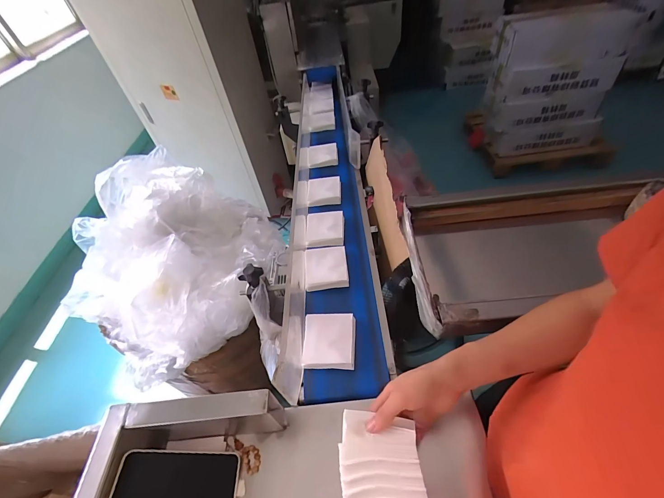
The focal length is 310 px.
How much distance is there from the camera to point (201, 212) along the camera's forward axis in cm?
93.7

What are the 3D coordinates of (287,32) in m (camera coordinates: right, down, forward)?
(-0.202, -0.973, 1.385)

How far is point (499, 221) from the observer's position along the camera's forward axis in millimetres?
695

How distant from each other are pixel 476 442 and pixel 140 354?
2.727 feet

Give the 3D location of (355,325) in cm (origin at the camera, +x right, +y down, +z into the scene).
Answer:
(4.5, 14.3, 57.9)

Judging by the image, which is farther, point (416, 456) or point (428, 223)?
point (428, 223)

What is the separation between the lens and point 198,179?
2.938ft

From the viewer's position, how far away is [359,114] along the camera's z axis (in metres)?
1.20

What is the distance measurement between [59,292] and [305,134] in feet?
5.38

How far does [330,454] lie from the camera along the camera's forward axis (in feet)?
1.50

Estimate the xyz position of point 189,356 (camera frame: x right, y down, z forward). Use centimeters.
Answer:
(-35.8, 26.9, 77.4)

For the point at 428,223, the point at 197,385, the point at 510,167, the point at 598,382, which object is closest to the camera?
the point at 598,382

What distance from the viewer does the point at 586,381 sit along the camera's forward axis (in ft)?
0.80

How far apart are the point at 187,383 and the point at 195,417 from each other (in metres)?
0.70

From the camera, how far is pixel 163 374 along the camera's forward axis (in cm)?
80.0

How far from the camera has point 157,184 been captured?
0.88 metres

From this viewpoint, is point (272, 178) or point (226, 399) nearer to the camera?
point (226, 399)

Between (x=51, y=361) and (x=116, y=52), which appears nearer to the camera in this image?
(x=116, y=52)

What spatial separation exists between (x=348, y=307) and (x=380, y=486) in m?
0.30

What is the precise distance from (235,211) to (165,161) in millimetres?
287

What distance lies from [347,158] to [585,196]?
61.3 cm

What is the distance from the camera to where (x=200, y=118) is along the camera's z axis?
165.9 cm

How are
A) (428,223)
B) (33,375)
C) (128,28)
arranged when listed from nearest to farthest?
1. (428,223)
2. (128,28)
3. (33,375)
